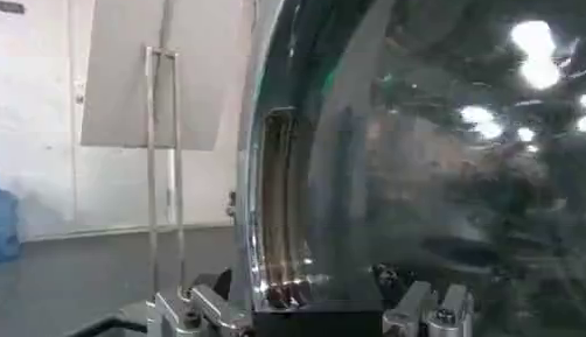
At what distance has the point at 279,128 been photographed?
408mm

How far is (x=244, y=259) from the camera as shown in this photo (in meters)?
0.418

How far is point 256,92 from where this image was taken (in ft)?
1.280

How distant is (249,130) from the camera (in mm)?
407

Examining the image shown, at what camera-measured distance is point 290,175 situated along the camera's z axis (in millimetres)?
426

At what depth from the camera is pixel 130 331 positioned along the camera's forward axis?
0.844m

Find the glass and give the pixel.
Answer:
[460, 151]
